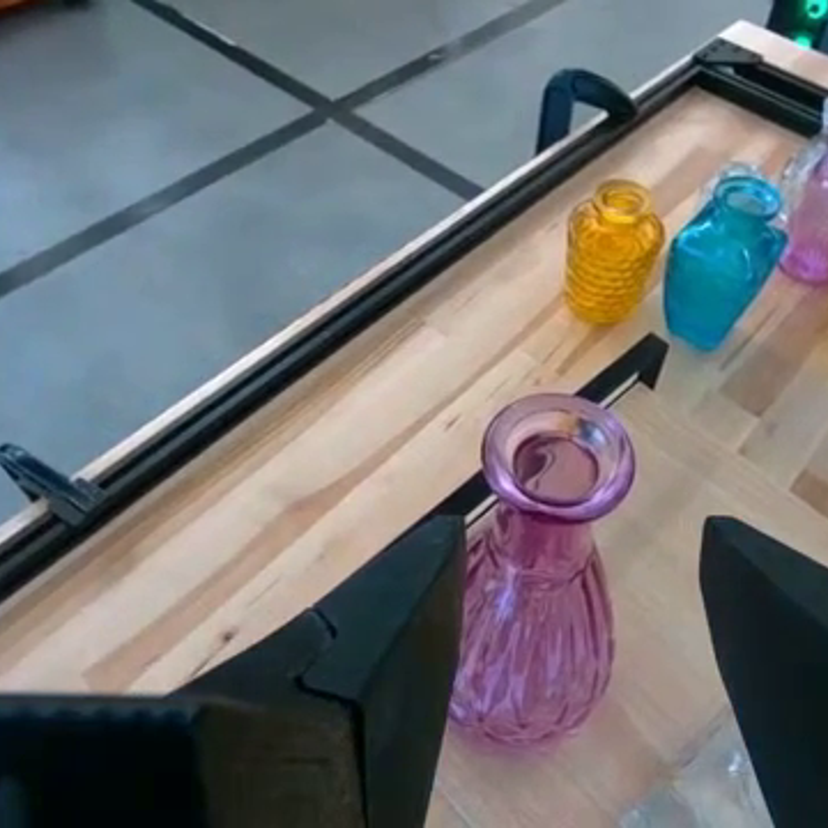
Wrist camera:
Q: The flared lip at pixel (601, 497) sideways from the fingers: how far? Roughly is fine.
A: Right by 6 millimeters
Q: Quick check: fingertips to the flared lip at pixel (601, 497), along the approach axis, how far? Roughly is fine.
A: 54 millimeters
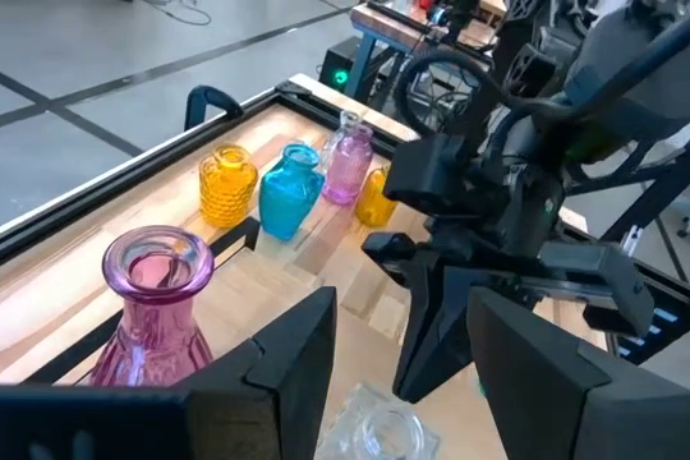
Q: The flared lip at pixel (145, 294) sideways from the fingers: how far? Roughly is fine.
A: Left by 80 millimeters
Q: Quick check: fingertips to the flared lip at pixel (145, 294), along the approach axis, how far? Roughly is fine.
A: 17 millimeters
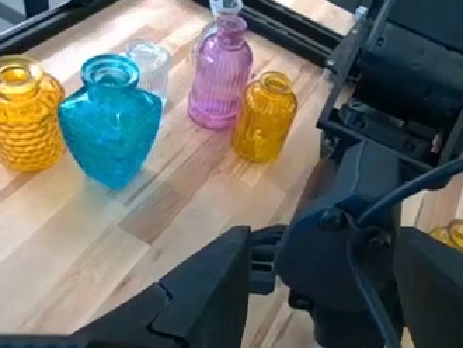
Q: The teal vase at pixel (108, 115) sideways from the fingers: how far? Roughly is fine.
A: Left by 162 millimeters
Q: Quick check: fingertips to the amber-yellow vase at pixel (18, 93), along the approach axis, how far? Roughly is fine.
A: 283 millimeters
